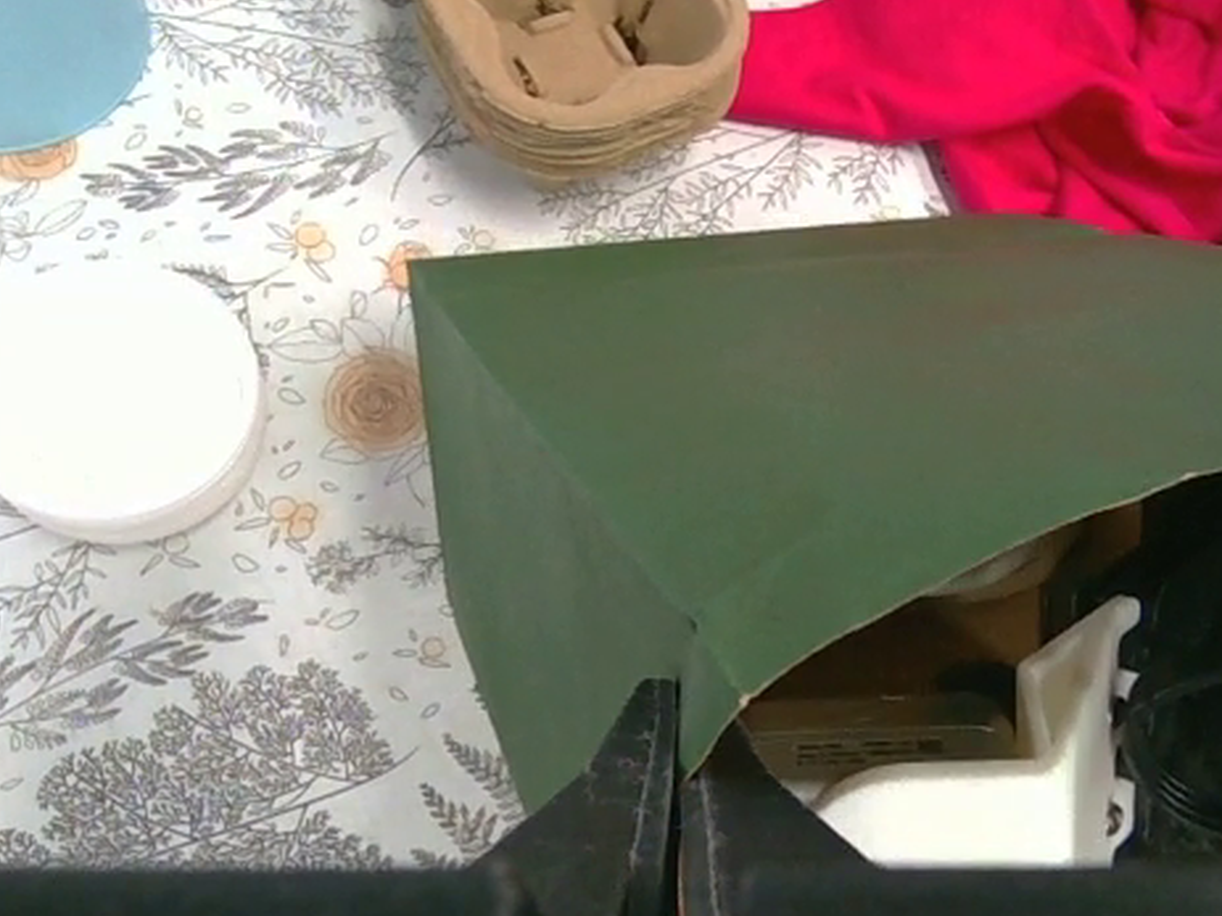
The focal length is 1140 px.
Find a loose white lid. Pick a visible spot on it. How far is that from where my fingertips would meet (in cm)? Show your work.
Where the fingertips would meet: at (685, 691), depth ≈ 14.9 cm
Loose white lid: at (106, 399), depth ≈ 36.8 cm
Forward = object depth - fingertip depth = 36.8 - 14.9 = 21.9 cm
Right of the fingertips ≈ -19.2 cm
Down from the fingertips ≈ -6.7 cm
Distance = √(forward² + right² + down²) = √(21.9² + (-19.2)² + (-6.7)²) = 29.9 cm
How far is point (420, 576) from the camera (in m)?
0.40
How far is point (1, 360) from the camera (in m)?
0.36
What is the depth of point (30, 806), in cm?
35.7
